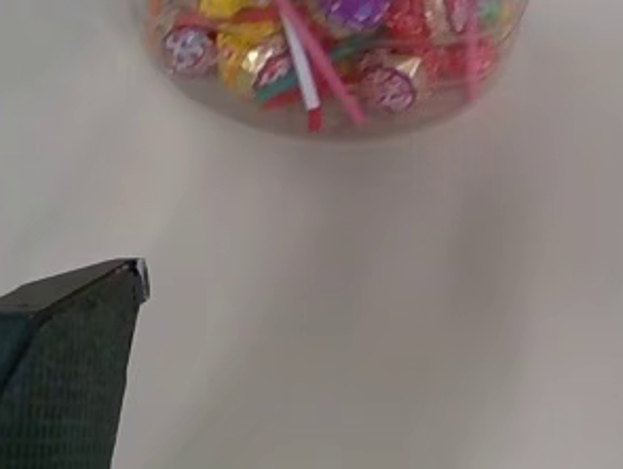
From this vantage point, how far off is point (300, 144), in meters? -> 0.245 meters
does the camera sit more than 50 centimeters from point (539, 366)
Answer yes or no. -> No
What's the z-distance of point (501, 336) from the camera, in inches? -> 8.3 inches
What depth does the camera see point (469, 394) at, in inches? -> 7.9 inches
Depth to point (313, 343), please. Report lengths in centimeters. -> 20.7 centimeters
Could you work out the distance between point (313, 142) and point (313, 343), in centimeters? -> 6.6 centimeters
